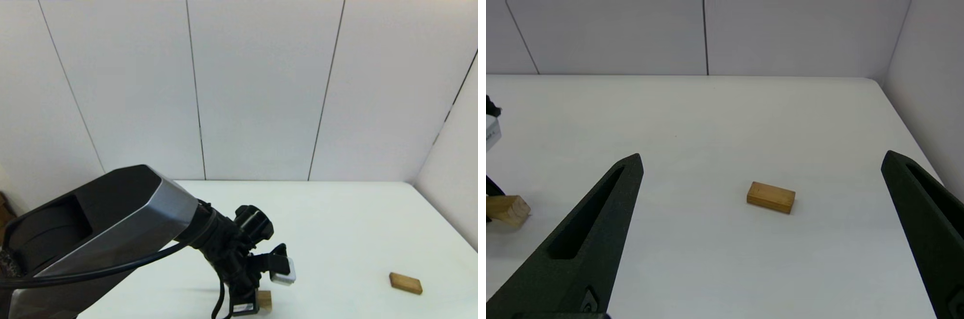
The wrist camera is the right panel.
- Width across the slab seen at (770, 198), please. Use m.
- My estimate is 0.029 metres.
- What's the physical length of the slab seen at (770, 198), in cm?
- I'd put the slab seen at (770, 198) at 5.6 centimetres.
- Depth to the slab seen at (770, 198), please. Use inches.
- 14.6 inches, roughly.
